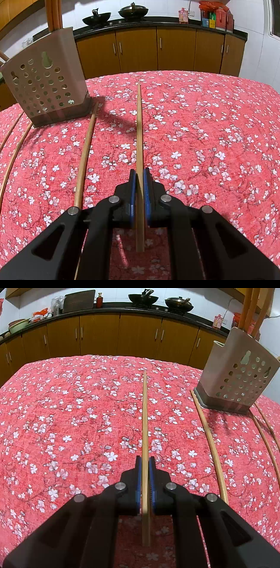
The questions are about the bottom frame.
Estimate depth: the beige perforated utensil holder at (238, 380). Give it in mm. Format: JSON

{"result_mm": 154}

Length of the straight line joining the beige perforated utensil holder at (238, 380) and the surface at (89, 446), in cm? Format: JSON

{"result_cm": 23}

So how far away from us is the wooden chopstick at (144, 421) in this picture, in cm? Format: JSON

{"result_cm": 16}

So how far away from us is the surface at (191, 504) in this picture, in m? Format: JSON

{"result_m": 0.06}

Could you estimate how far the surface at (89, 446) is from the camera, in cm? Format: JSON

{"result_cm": 13}

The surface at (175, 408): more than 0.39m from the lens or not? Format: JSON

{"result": false}

